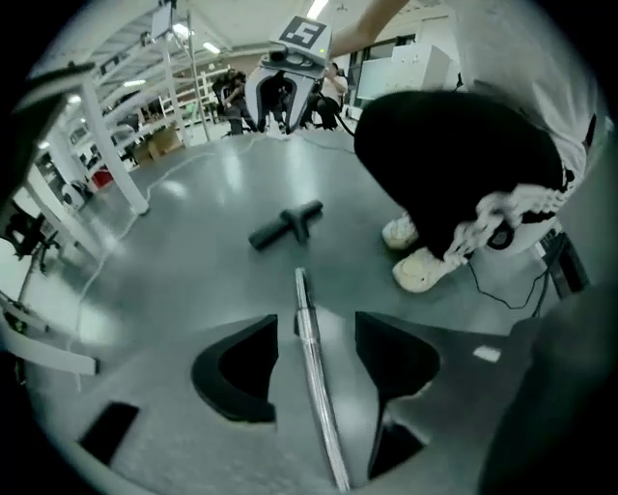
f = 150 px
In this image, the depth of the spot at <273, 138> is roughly 95.1 cm.
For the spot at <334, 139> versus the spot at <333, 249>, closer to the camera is the spot at <333, 249>.
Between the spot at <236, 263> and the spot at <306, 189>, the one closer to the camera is the spot at <236, 263>.
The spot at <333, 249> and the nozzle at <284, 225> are 15.3 cm apart.
